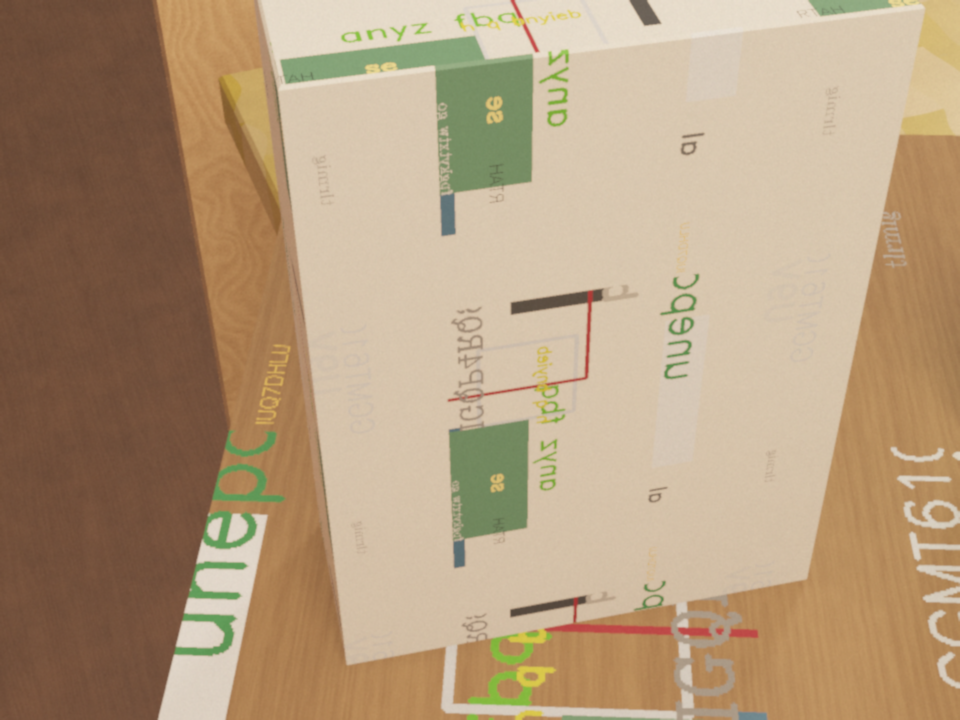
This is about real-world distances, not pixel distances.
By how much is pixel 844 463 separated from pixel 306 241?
249mm

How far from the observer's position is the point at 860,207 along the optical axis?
383 mm

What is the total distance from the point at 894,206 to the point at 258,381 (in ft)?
0.918

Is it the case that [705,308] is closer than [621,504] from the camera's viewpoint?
Yes

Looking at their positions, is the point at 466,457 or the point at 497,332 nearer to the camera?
the point at 497,332

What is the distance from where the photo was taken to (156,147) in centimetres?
225.6

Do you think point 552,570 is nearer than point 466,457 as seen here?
No

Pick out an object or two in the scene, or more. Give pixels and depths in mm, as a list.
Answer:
- box (574, 292): 381 mm

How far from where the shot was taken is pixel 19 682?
5.032 ft

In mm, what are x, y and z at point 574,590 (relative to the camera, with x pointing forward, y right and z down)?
(462, 29, 71)

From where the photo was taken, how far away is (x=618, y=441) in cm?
42.2

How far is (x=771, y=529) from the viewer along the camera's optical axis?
1.520 feet

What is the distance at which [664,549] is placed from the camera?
1.504ft

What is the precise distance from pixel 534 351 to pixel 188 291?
1.661 metres

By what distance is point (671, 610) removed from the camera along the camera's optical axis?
477 millimetres

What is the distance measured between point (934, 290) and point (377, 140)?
1.075 ft

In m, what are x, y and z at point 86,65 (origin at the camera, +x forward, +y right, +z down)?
(2.434, -0.641, -0.480)

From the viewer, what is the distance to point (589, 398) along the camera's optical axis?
0.408m
